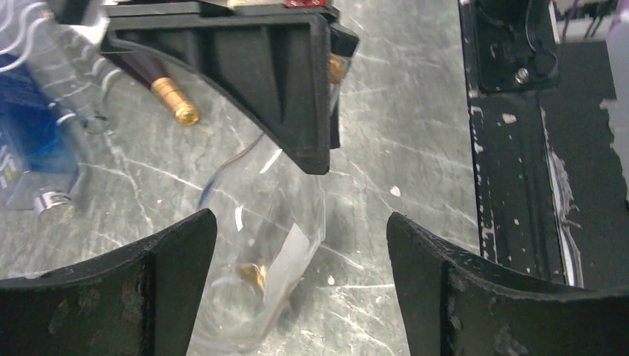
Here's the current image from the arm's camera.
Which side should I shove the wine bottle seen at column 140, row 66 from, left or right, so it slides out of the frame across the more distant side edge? Left
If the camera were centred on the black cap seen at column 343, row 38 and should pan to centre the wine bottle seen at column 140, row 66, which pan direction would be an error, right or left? Right
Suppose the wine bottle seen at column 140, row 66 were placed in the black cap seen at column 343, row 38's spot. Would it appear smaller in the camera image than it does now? No
